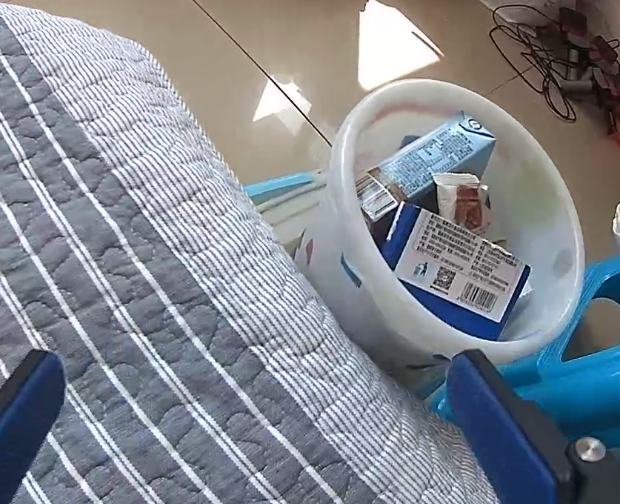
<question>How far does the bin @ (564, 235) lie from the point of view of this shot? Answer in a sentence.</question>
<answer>The image puts the bin @ (564, 235) at a depth of 290 millimeters.</answer>
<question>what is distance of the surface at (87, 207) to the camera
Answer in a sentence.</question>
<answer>Looking through the camera, the surface at (87, 207) is about 212 millimeters away.</answer>
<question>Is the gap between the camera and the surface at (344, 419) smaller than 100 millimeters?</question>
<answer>no</answer>
